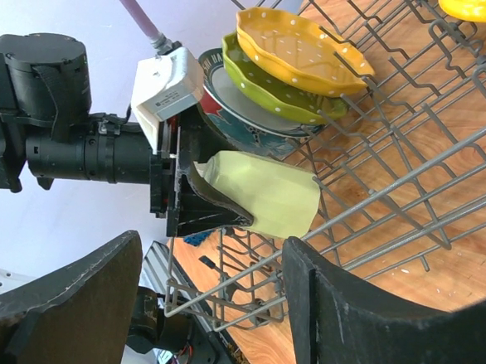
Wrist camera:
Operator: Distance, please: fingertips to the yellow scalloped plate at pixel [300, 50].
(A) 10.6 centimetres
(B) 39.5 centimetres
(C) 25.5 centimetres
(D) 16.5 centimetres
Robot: B
